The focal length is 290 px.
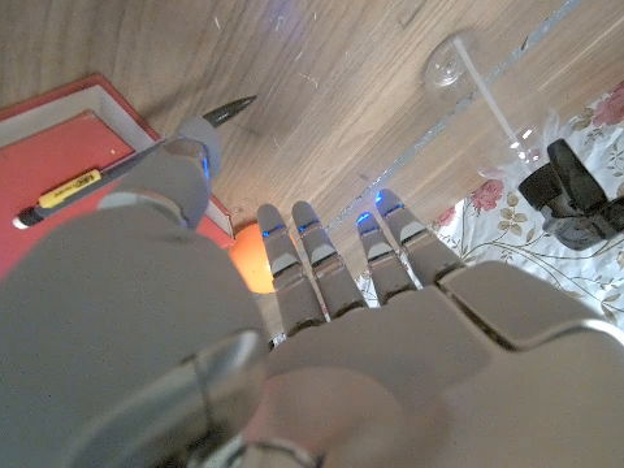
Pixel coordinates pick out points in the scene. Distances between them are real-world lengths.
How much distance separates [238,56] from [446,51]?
0.549 feet

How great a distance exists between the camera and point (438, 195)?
0.474 meters

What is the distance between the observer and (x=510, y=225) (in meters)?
0.466

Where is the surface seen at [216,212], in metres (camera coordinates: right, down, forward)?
(-0.084, -0.018, 0.276)

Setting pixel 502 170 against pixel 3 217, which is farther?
pixel 502 170

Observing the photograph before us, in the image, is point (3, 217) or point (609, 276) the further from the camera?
point (609, 276)

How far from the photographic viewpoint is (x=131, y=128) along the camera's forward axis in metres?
0.190

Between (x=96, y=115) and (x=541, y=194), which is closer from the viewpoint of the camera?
(x=96, y=115)

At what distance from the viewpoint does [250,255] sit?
310mm

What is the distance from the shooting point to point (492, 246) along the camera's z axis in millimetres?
487

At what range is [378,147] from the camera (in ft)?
1.021

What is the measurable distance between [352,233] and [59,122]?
372 millimetres

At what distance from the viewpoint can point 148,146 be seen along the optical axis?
0.200 meters

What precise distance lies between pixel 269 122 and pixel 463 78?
0.602 ft

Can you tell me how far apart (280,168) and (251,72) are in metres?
0.096

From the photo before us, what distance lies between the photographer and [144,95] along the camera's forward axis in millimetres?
193

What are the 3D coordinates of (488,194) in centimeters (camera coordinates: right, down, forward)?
(32.4, -6.7, 50.1)
